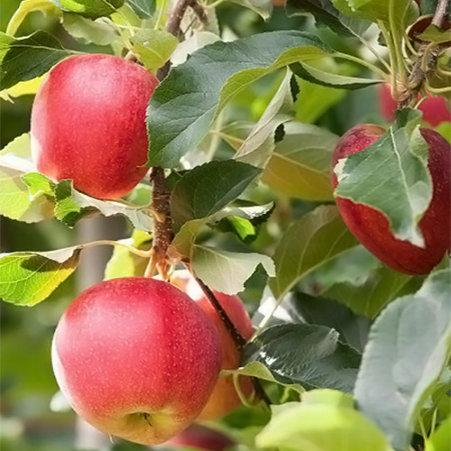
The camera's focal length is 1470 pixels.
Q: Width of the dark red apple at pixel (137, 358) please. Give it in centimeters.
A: That'd be about 7.6 cm.
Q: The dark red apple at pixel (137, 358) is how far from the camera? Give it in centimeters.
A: Looks like 66.3 cm.
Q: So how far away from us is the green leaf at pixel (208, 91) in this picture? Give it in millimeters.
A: Somewhere near 672 mm.
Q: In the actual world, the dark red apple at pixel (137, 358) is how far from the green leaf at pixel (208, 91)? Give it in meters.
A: Straight line: 0.126 m.
